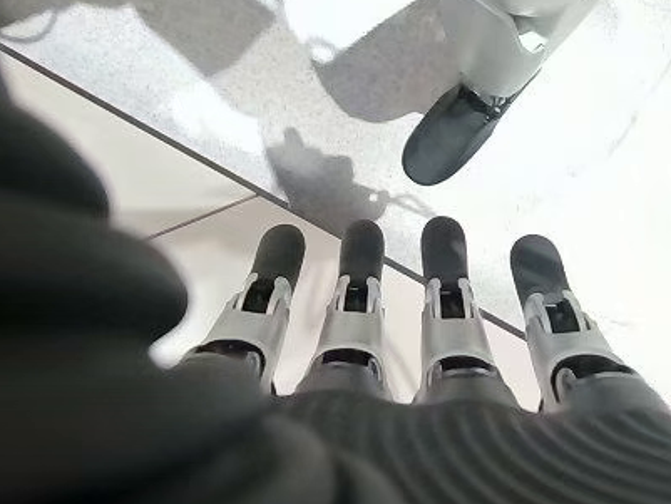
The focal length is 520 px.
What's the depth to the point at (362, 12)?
0.531 m
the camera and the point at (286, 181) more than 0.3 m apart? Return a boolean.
true
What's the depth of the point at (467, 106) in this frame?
0.500 m
